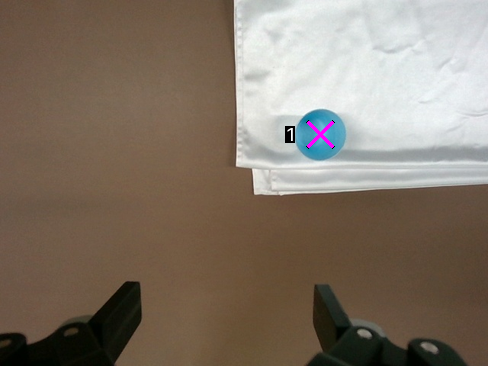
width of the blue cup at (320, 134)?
about 77 mm
